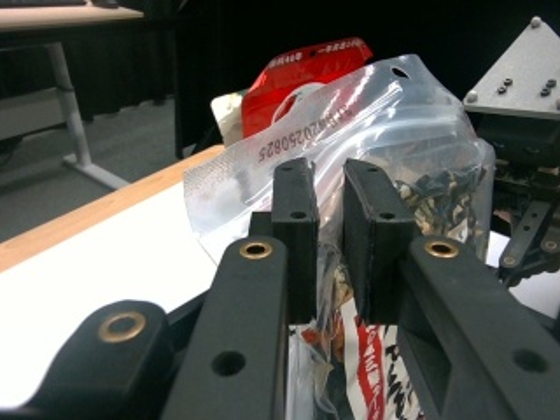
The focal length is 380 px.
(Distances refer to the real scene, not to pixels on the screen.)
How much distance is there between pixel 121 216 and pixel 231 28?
1018 mm

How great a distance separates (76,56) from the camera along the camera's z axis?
2.13m

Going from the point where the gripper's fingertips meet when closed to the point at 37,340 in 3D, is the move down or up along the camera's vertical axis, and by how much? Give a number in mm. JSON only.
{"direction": "down", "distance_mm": 118}

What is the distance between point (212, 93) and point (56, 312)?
122.0cm

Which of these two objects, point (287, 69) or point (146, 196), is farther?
point (146, 196)

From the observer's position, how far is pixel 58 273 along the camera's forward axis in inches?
15.96

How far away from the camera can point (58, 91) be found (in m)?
1.65

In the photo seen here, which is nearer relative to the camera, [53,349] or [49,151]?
[53,349]

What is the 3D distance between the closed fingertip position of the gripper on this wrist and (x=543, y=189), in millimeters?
172

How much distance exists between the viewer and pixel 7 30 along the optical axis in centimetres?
103.0

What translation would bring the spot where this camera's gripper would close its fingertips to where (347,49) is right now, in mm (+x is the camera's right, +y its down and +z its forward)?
(56, -154, 264)

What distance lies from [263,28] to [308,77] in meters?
0.95

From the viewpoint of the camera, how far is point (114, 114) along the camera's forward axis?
8.049 feet

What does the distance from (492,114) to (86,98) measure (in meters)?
2.47

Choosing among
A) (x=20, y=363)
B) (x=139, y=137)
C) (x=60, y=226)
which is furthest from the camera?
(x=139, y=137)

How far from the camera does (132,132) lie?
7.537ft

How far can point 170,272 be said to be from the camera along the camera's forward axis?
1.368ft

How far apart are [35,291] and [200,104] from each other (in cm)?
121.5

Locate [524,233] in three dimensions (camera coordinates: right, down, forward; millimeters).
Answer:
(134, 13, 199)

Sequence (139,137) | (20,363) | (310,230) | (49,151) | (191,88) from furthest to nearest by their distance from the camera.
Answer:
(139,137), (49,151), (191,88), (20,363), (310,230)

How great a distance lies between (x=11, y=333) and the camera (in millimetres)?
344

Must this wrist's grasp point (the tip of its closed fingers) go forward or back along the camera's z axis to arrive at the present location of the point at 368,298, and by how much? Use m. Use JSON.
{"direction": "back", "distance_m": 0.018}

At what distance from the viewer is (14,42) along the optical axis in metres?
1.05

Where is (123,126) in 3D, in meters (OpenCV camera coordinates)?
(-0.941, -0.502, 2.350)

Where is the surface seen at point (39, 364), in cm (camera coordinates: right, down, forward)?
(-19.6, 12.7, 32.0)

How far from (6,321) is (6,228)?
4.556 ft

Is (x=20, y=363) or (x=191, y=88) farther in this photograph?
(x=191, y=88)
